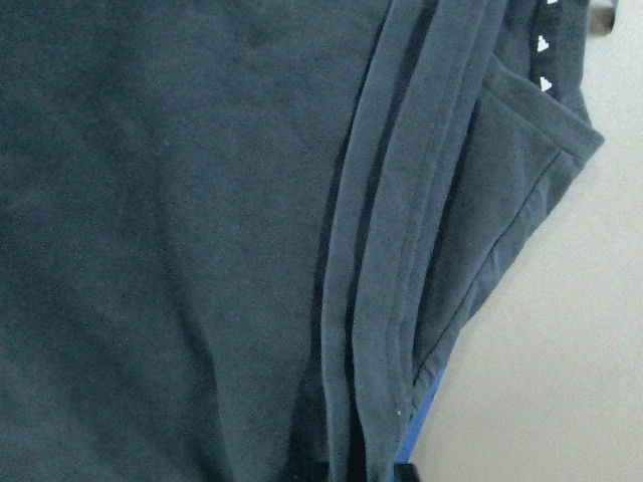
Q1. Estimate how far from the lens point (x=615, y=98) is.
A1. approx. 22.1 cm

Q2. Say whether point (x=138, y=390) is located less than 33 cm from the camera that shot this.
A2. yes

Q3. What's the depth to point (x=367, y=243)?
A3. approx. 17.2 cm

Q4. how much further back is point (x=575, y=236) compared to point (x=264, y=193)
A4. approx. 4.3 cm

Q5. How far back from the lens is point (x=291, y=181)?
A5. approx. 17.3 cm

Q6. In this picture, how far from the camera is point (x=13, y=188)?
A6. approx. 14.8 cm

